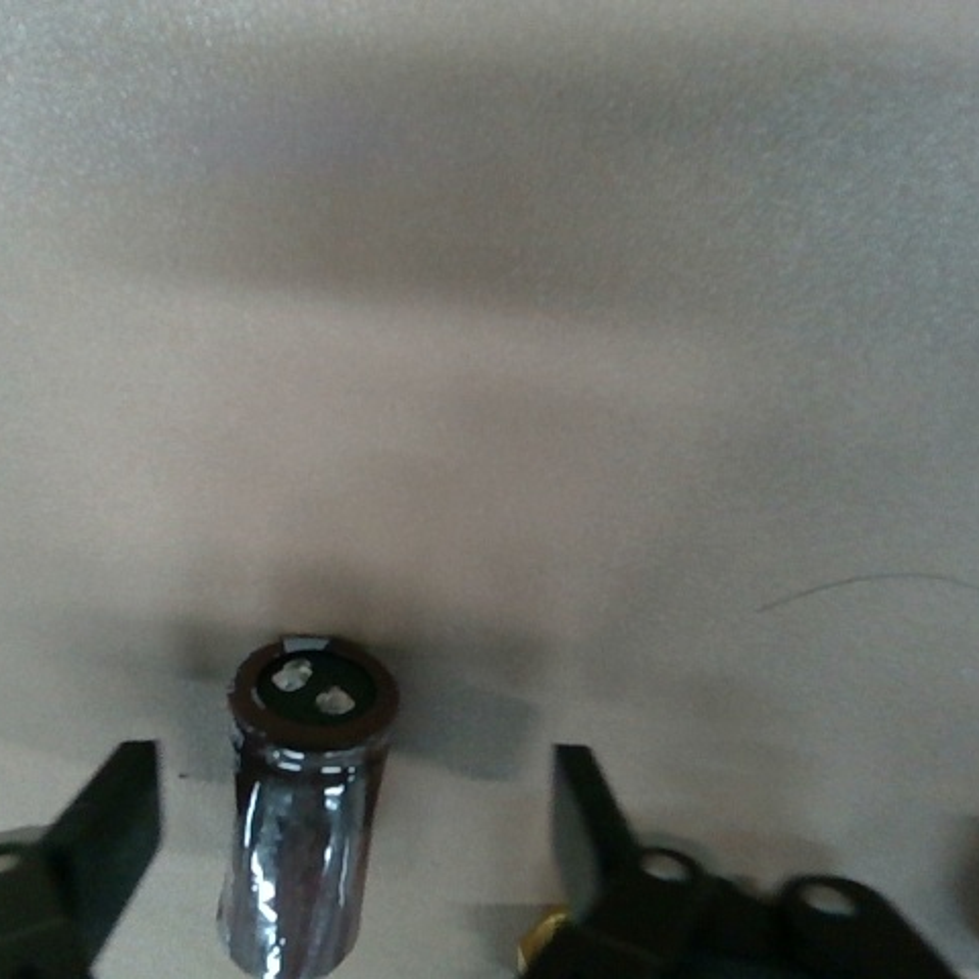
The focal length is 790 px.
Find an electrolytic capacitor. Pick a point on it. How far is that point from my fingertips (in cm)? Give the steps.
Where the fingertips would meet: at (354, 797), depth ≈ 16.4 cm
Electrolytic capacitor: at (313, 702), depth ≈ 13.5 cm
Forward = object depth − fingertip depth = 13.5 − 16.4 = -2.9 cm
Right of the fingertips ≈ -0.5 cm
Down from the fingertips ≈ -2.7 cm
Distance = √(forward² + right² + down²) = √((-2.9)² + (-0.5)² + (-2.7)²) = 4.0 cm
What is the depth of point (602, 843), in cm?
11.8
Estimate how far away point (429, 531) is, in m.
0.140
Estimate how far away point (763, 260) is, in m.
0.119
